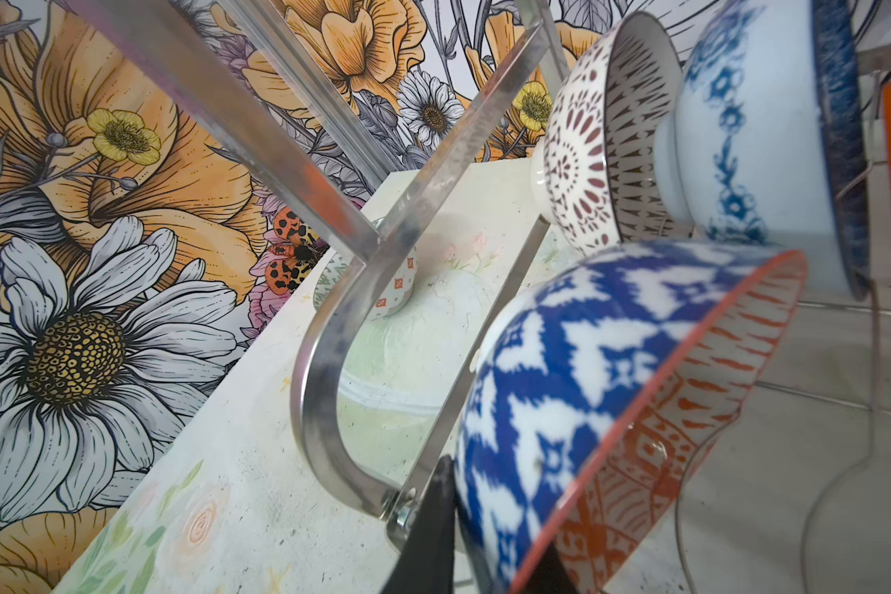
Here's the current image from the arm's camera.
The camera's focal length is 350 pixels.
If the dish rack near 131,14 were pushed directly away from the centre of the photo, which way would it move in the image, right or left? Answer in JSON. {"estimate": "left"}
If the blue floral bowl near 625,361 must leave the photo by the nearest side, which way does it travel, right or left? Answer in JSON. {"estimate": "right"}
